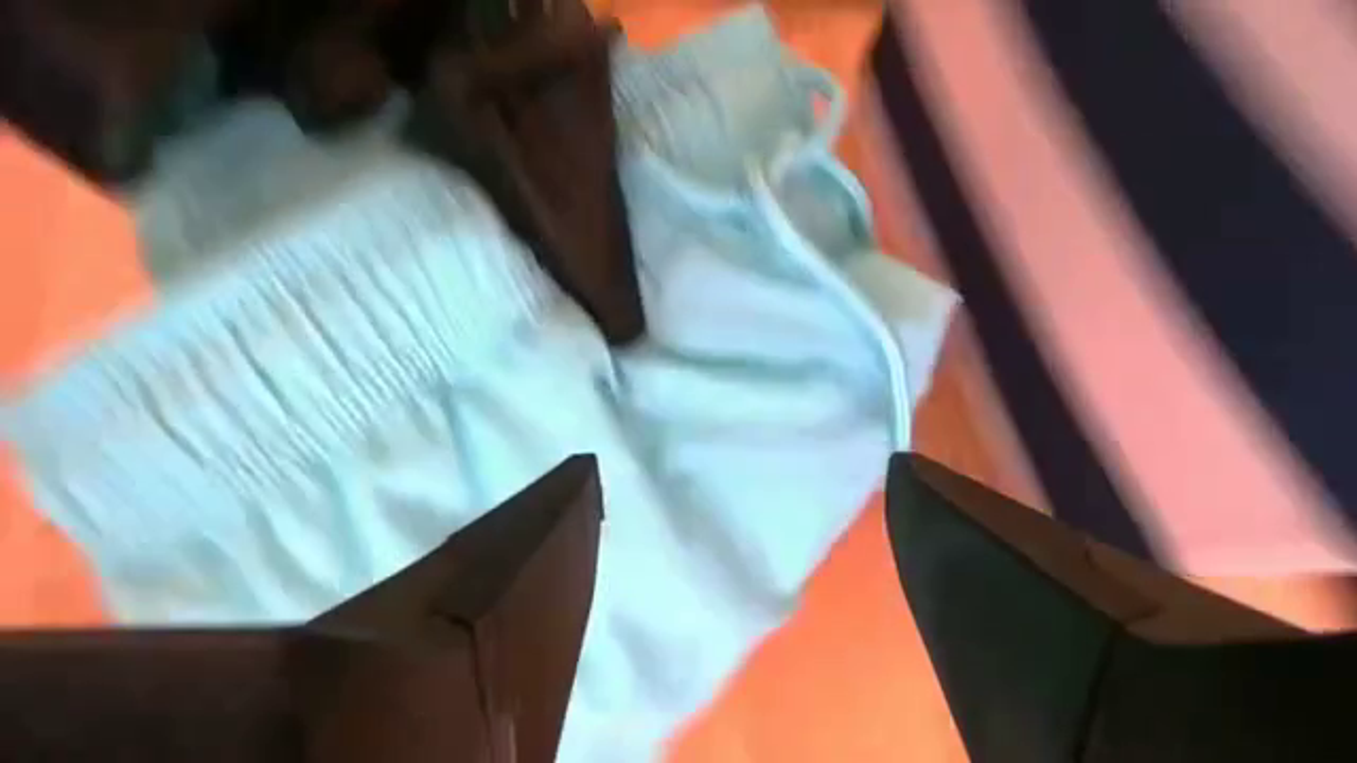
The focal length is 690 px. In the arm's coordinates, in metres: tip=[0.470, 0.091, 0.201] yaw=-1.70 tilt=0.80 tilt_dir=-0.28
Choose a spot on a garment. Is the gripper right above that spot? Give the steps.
Garment: at (1124, 134)
Going straight down, the gripper lands at: (623, 622)
Offset right in the image ≈ 0.156 m
Offset up in the image ≈ 0.148 m
Image right, in the arm's axes = (cos(yaw), sin(yaw)) = (cos(-1.70), sin(-1.70)) = (-0.129, -0.992)
Image up, in the arm's axes = (-sin(yaw), cos(yaw)) = (0.992, -0.129)
Move = offset right × image right + offset up × image up = 0.156 × (-0.129, -0.992) + 0.148 × (0.992, -0.129) = (0.127, -0.174) m
New position = tip + move = (0.470, 0.091) + (0.127, -0.174) = (0.597, -0.083) m
Length of the move = √(0.127² + (-0.174)²) = 0.215 m
Lined up (within 0.02 m)? 0.215 ≥ 0.02, so no
